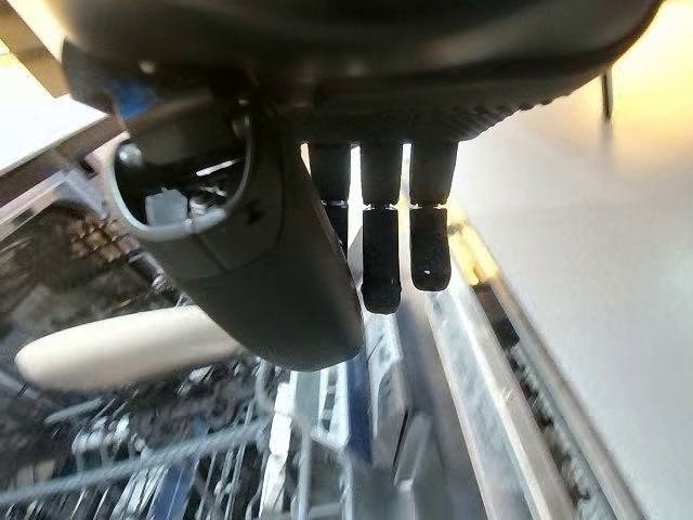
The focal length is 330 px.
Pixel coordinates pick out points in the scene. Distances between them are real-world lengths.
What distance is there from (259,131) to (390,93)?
0.02 metres

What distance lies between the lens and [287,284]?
0.209 feet

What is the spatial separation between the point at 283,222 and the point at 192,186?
0.049 feet

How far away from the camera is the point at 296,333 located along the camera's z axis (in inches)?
2.90

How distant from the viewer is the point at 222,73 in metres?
0.04

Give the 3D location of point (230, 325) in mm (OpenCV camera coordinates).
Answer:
(-25, 11, 69)

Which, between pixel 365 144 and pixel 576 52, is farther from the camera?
pixel 365 144

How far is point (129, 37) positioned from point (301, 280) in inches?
1.71

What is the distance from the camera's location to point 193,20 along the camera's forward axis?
0.128 ft

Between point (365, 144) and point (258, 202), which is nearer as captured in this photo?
point (258, 202)

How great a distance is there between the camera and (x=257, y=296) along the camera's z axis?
63 mm

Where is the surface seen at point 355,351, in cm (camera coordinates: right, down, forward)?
(0.3, 2.2, 9.1)

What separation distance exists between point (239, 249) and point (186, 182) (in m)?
0.01

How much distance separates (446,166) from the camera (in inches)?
4.67

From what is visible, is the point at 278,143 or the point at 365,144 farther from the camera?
the point at 365,144

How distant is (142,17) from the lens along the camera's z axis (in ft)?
0.13

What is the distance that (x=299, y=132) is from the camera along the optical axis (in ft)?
0.22

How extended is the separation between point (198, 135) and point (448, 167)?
0.10 meters

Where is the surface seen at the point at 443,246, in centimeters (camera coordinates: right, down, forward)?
(3.8, -1.0, 13.0)

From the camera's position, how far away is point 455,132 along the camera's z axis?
76 millimetres

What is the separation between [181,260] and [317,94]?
0.113ft
